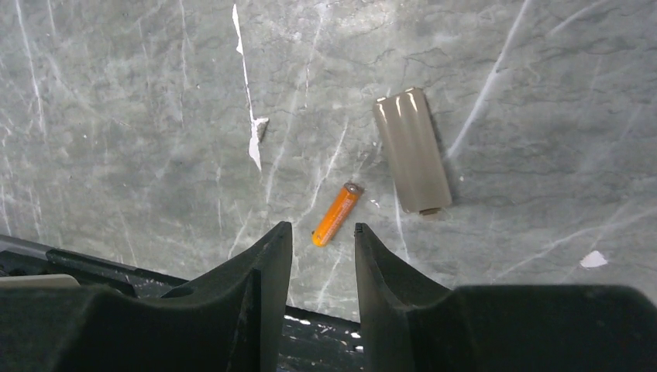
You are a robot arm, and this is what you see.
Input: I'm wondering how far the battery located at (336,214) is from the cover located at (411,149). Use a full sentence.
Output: The real-world distance between the cover located at (411,149) and the battery located at (336,214) is approximately 56 millimetres.
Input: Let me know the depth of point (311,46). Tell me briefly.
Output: In camera coordinates, point (311,46) has a depth of 159 millimetres.
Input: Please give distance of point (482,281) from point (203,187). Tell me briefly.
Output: The Euclidean distance from point (482,281) to point (203,187) measures 178 millimetres.
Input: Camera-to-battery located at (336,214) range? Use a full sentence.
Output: The distance between the lens and the battery located at (336,214) is 185 millimetres.
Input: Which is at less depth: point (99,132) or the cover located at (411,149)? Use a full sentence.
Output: Of point (99,132) and the cover located at (411,149), nearest the camera position is the cover located at (411,149).
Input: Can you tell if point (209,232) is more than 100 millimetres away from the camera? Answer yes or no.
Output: Yes
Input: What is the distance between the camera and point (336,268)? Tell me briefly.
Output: Point (336,268) appears at a camera distance of 209 millimetres.
